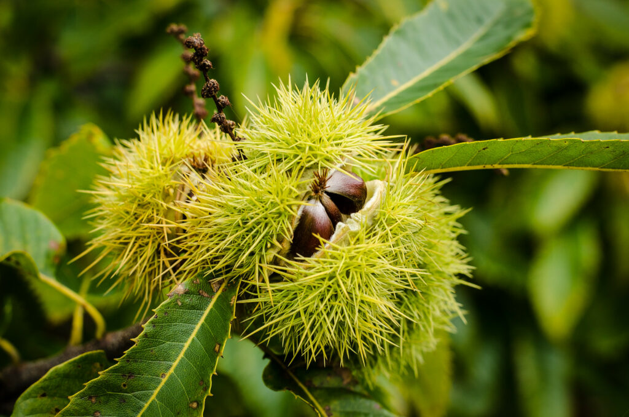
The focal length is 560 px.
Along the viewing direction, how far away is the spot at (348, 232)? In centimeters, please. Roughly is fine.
About 16 cm.

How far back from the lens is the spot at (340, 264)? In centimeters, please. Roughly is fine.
It's 15 cm away.

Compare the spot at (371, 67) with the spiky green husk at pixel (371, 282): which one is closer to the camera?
Should be the spiky green husk at pixel (371, 282).

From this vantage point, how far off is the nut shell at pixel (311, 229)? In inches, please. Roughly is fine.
Close to 6 in.

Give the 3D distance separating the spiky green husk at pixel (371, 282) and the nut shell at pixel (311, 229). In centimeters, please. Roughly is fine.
I get 2 cm.

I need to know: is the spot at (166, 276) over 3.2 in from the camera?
yes

